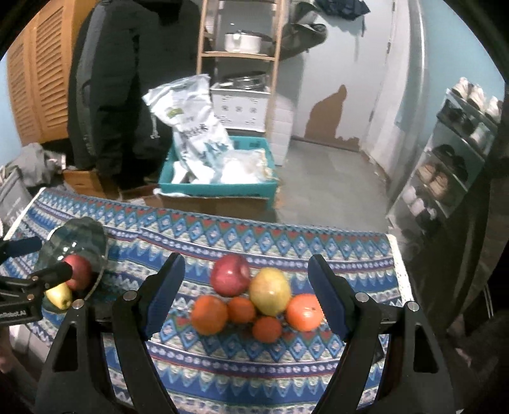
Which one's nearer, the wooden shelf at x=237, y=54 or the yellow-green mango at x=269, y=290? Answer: The closer one is the yellow-green mango.
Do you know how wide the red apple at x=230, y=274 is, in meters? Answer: About 0.066 meters across.
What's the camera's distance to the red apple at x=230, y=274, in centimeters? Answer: It's roughly 29.1 centimeters from the lens.
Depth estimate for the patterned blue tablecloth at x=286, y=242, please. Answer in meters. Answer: The camera is 0.397 meters from the patterned blue tablecloth at x=286, y=242.
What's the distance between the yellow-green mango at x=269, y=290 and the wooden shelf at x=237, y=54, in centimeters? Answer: Close to 75.5 centimeters.
